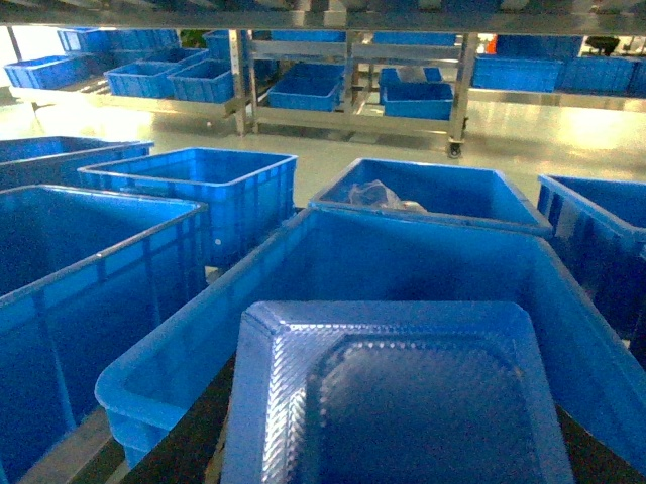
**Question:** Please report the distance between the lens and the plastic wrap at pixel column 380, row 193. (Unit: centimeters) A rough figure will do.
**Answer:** 81

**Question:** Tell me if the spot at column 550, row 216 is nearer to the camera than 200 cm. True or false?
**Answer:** True.

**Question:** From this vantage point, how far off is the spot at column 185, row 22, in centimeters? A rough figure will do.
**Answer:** 97

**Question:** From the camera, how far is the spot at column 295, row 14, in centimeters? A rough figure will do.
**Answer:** 87

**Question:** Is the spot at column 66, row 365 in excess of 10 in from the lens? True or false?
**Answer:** True.

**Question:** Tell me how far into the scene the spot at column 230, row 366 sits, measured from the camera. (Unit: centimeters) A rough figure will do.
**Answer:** 8

